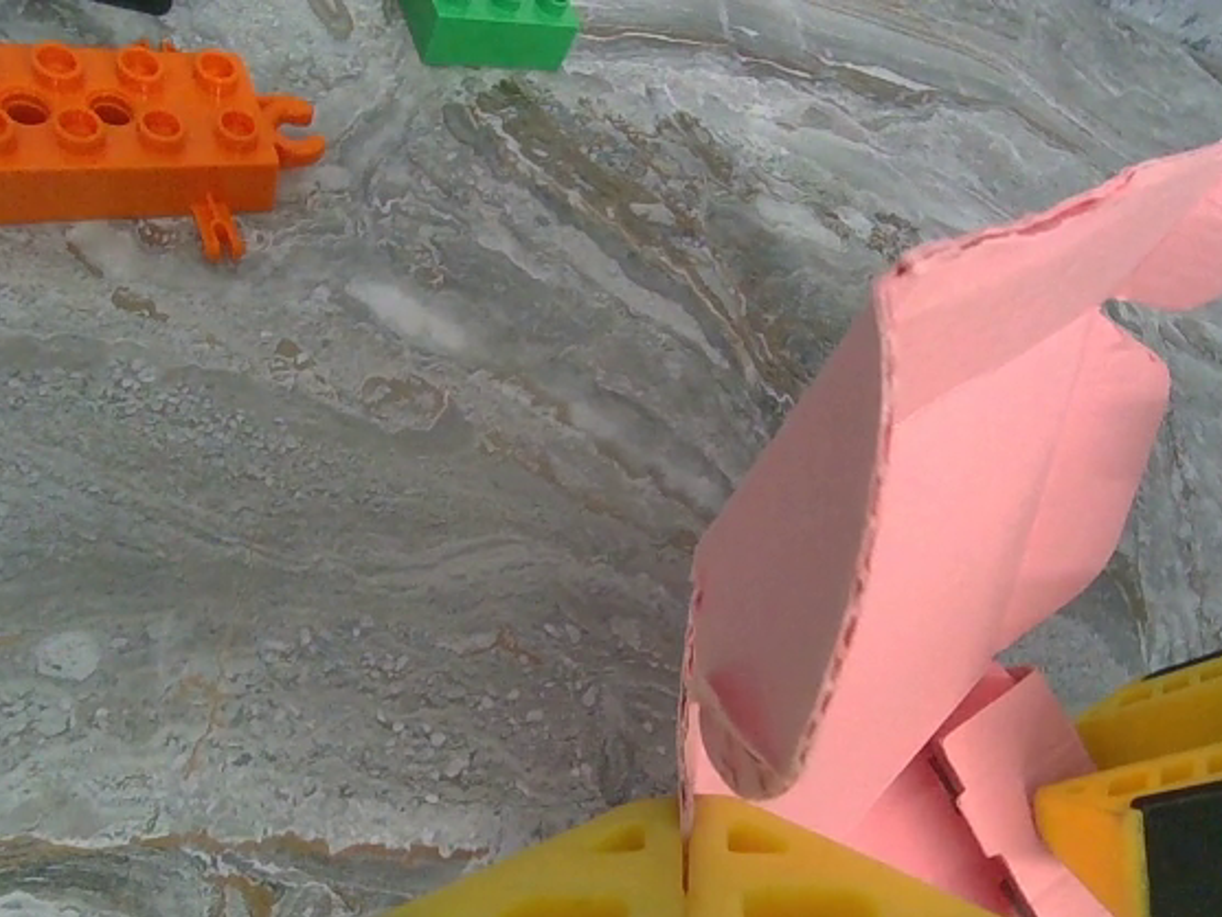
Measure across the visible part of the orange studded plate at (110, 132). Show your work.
Actual size ≈ 3.9 cm
Opposite edges: (130, 217), (145, 45)
Apparent size = √((145 - 130)² + (217 - 45)²) = 173 px
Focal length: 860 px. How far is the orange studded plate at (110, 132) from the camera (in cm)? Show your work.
Depth = focal length × actual size / apparent size = 860 × 3.9 / 173 = 19.4 cm
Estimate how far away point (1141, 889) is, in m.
0.20
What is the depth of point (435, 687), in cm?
20.6
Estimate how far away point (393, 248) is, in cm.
23.6
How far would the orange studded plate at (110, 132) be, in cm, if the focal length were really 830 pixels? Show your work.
Depth = focal length × actual size / apparent size = 830 × 3.9 / 173 = 18.7 cm
